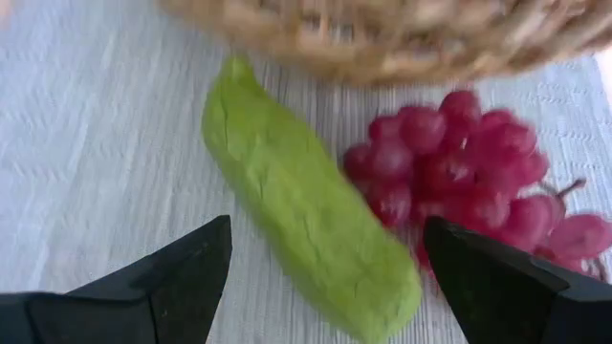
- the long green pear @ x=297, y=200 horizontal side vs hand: left
